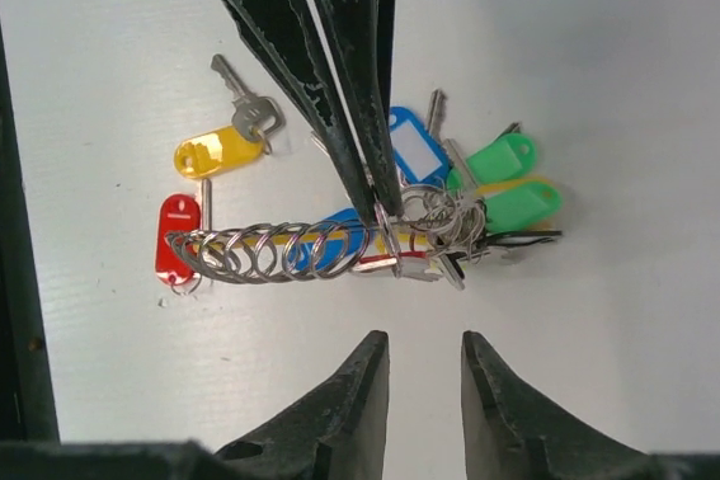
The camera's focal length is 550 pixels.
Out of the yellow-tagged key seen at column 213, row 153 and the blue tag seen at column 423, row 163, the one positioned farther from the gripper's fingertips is the yellow-tagged key.
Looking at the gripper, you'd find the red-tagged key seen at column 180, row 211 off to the left in this shot.
